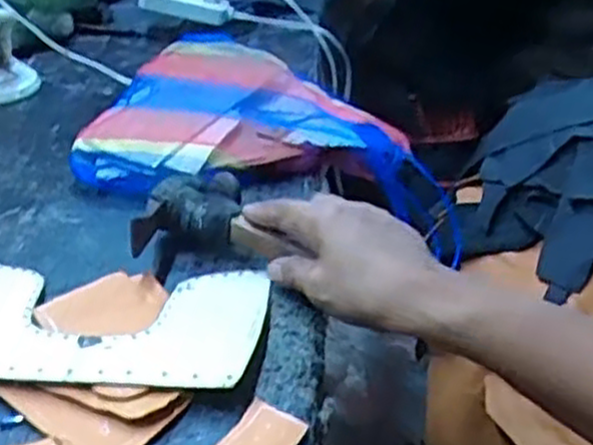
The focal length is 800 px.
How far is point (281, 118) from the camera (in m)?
0.638
